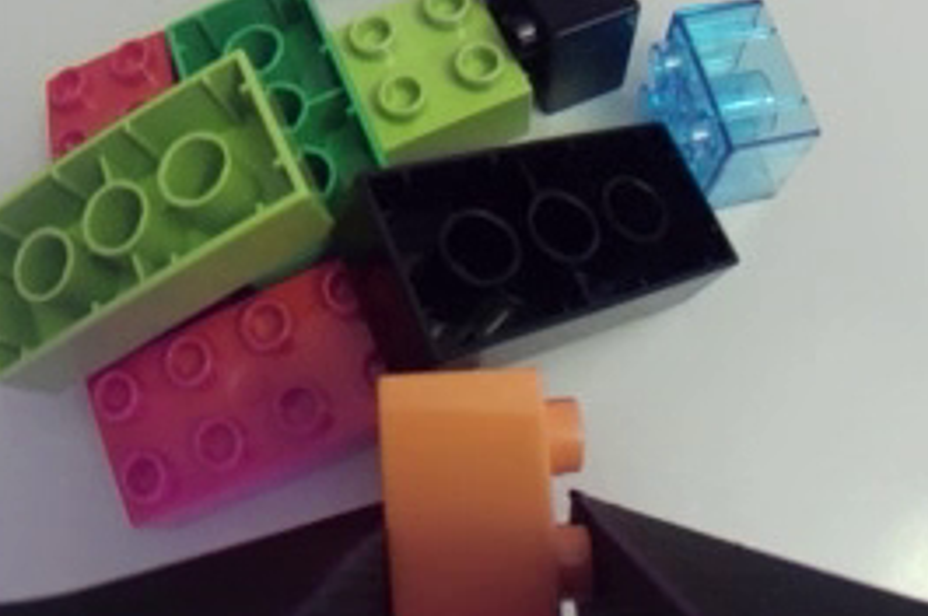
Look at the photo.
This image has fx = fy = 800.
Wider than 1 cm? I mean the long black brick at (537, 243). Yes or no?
Yes
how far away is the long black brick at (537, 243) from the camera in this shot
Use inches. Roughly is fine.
I'd estimate 5 in.
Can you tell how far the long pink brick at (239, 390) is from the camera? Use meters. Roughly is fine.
0.13 m.
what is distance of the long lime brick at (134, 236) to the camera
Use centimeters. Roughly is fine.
I'd estimate 12 cm.
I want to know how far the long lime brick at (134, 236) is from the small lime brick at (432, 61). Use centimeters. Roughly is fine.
Just about 7 cm.
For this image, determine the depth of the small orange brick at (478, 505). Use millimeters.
Its depth is about 102 mm.
